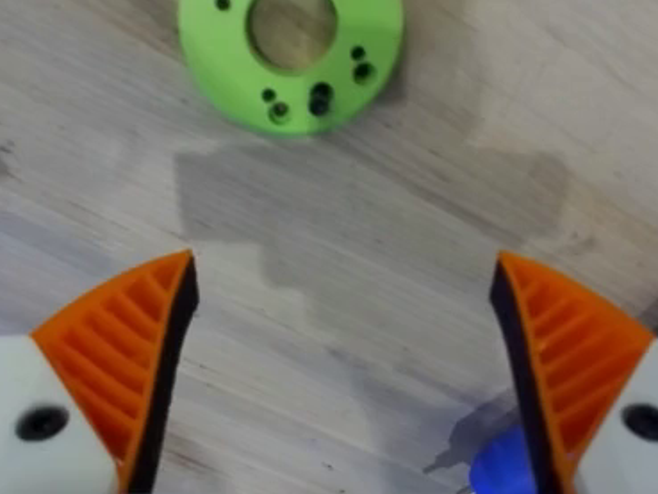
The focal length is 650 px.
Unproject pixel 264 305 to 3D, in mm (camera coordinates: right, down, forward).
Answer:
(-34, 31, 342)

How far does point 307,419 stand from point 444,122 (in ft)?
0.604

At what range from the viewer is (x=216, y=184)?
12.33 inches

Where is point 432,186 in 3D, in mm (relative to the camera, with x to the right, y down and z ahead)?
(50, -30, 318)

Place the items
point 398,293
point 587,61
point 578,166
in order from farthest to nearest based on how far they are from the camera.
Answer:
point 398,293, point 578,166, point 587,61

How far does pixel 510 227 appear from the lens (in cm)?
32.9

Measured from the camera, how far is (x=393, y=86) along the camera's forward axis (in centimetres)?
29.7

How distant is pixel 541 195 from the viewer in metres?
0.322

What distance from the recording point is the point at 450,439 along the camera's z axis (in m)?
0.384

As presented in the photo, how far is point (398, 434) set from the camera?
0.381 m

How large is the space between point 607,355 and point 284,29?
20.5 cm

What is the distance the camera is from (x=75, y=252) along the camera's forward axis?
12.82 inches

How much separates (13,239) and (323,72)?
0.175 m

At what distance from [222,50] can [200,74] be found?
0.014 meters

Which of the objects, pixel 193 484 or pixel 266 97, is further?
pixel 193 484

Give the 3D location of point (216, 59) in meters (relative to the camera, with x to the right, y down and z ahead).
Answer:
(-0.047, -0.078, 0.270)

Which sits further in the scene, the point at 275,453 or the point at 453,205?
the point at 275,453

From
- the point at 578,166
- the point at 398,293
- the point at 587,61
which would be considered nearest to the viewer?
the point at 587,61

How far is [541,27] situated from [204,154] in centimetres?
16.3

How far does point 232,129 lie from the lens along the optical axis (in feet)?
0.991

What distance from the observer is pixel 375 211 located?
322mm

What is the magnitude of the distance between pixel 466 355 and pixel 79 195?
0.218 metres

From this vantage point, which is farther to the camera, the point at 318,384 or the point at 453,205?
the point at 318,384
